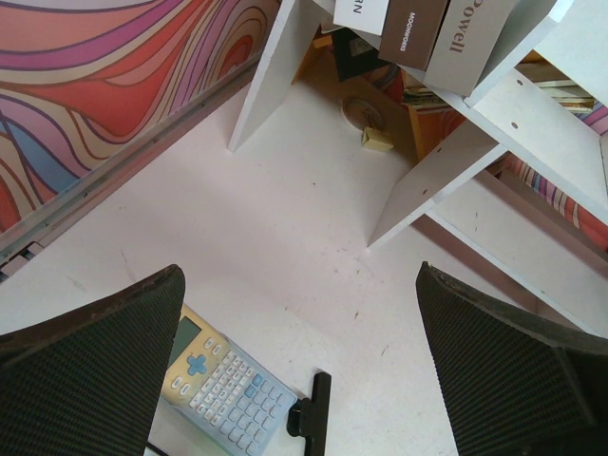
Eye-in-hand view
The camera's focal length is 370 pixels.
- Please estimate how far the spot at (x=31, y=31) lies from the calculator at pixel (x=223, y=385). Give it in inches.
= 13.5
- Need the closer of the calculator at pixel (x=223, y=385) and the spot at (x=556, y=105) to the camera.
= calculator at pixel (x=223, y=385)
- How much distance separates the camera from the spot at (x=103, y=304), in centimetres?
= 10.0
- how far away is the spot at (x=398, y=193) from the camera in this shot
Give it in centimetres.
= 57.9
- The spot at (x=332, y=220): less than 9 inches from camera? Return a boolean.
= False
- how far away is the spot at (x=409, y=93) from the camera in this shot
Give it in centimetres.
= 53.6
